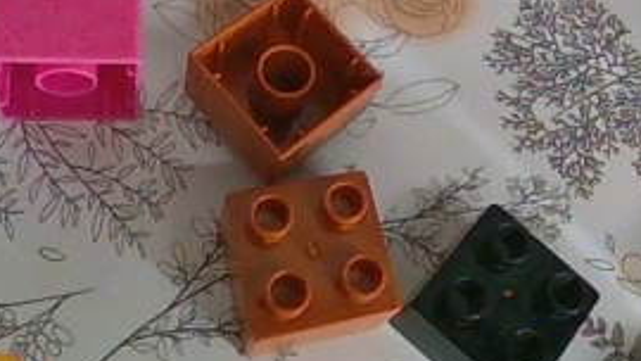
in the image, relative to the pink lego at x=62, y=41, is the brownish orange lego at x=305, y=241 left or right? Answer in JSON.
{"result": "right"}
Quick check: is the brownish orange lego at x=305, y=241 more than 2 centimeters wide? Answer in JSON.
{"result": true}
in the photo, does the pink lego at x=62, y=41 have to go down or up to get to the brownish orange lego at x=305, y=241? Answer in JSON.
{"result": "down"}
